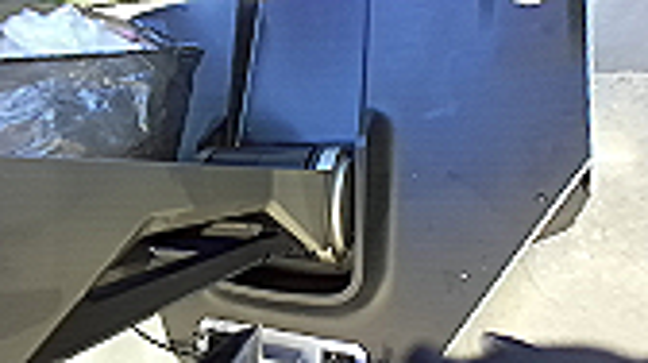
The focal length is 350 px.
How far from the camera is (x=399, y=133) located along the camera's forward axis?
1.342 ft

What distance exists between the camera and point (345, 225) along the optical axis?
14.56 inches

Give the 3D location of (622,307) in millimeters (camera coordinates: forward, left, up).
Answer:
(567, -491, -206)

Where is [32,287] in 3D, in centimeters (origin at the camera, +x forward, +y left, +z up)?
(11.4, 9.6, -3.5)

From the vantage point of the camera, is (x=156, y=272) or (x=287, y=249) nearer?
(x=156, y=272)

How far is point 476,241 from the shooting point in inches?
14.88

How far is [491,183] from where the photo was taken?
15.04 inches

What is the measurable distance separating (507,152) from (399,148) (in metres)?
0.116

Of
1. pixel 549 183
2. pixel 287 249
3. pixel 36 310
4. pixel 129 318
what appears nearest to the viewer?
pixel 36 310

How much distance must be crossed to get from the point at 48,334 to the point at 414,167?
35.1 cm

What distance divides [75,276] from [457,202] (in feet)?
1.156

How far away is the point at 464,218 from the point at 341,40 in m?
0.283

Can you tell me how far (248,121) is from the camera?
19.82 inches

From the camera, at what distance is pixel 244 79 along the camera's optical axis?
0.503 meters

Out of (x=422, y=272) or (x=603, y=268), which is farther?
(x=603, y=268)

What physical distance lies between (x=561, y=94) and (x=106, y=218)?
16.97 inches

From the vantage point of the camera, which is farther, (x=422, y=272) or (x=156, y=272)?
(x=422, y=272)

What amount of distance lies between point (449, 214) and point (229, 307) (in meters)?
0.301

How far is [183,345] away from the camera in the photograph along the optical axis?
48.7 centimetres

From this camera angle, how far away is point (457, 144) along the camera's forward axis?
0.394 meters

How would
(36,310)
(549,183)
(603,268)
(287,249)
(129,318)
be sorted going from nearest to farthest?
1. (36,310)
2. (129,318)
3. (287,249)
4. (549,183)
5. (603,268)

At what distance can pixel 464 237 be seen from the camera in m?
0.381

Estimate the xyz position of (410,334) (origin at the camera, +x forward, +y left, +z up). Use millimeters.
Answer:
(386, -98, -170)
